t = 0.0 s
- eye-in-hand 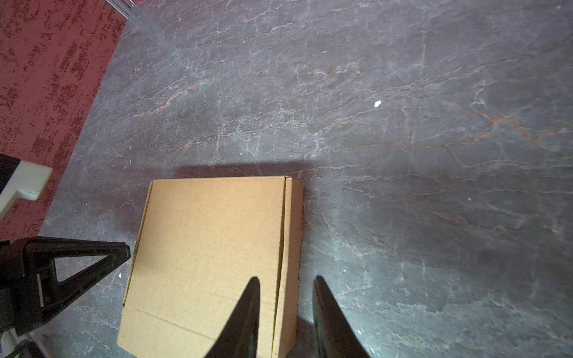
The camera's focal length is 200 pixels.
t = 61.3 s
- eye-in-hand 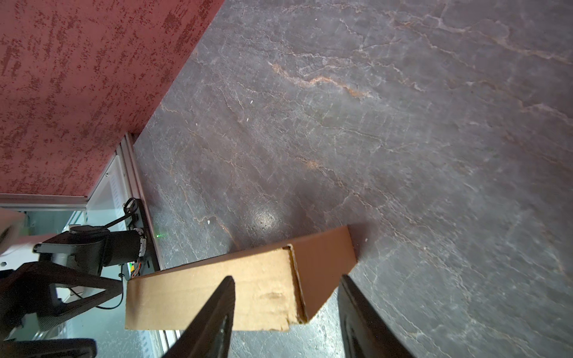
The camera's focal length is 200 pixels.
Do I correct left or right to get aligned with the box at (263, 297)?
I'd say left.

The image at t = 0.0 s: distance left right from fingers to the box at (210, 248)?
That's 7cm to the left.

